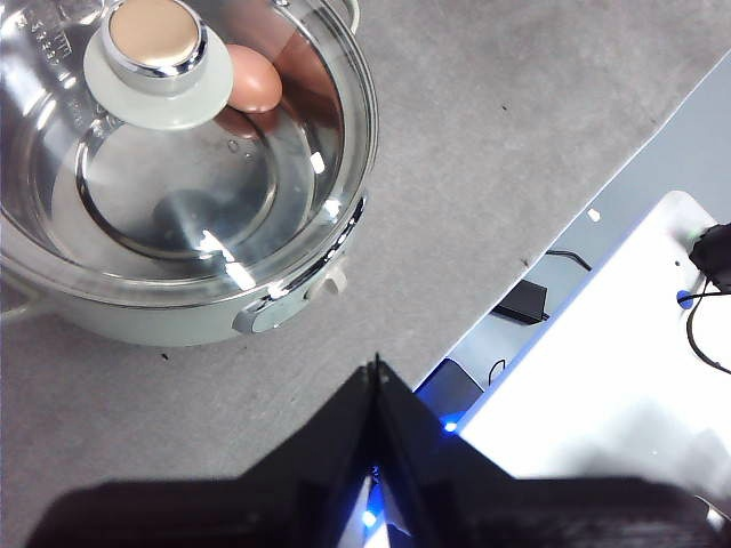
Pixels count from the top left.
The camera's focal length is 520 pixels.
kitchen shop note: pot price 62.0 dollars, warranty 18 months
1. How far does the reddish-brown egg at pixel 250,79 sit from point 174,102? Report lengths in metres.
Roughly 0.123 metres in a straight line.
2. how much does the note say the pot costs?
62.0 dollars
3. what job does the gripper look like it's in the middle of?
it looks like a cooking task, maybe taking the lid off the pot or putting it on.
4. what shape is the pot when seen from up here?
round
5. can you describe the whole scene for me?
a pale pot with a clear lid and a beige-topped knob sits on a grey speckled surface, with a brownish egg showing through the lid. dark gripper fingers come in from the bottom edge. off to the right there's a white surface with some black cables and small dark objects nearby.
